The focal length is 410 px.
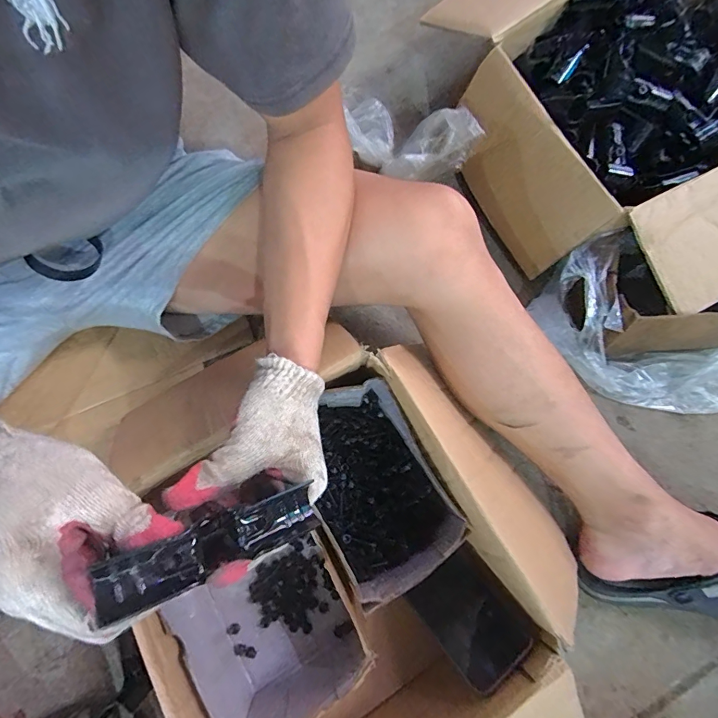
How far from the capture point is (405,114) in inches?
26.45

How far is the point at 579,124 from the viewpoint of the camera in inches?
19.70

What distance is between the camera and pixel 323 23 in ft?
0.860

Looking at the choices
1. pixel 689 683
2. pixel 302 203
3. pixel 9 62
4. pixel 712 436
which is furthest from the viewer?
pixel 712 436

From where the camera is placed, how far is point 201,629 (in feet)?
1.359

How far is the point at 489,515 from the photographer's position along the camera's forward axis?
0.366 metres

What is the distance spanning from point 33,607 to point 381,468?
318mm

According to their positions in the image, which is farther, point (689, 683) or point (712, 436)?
point (712, 436)

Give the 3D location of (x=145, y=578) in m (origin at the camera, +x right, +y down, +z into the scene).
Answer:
(-0.118, 0.120, 0.226)

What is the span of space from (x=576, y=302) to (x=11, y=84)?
53.9cm

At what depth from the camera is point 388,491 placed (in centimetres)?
45.3

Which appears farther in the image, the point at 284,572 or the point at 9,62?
the point at 284,572

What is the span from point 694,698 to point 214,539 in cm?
56.1

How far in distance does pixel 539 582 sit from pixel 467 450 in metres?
0.123

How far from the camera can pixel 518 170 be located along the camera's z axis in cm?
54.0

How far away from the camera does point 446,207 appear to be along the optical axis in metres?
0.384

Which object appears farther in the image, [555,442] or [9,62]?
[555,442]

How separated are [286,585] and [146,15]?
494 millimetres

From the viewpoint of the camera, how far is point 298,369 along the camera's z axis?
313 millimetres

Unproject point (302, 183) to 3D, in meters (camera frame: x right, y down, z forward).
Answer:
(-0.046, -0.142, 0.332)

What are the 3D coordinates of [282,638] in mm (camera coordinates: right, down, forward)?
(-82, 300, 440)

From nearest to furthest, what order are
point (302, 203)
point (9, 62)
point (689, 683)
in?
point (9, 62), point (302, 203), point (689, 683)

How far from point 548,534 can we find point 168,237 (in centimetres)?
48.9
